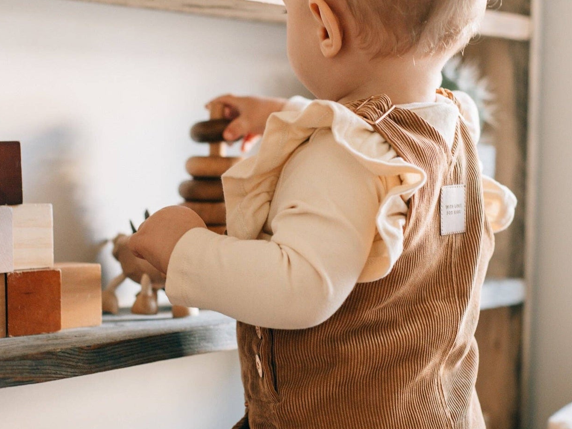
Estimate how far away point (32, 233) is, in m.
1.047
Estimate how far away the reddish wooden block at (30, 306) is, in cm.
104.0
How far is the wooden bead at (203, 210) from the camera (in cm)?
123.9
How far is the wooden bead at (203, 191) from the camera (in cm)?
124.5
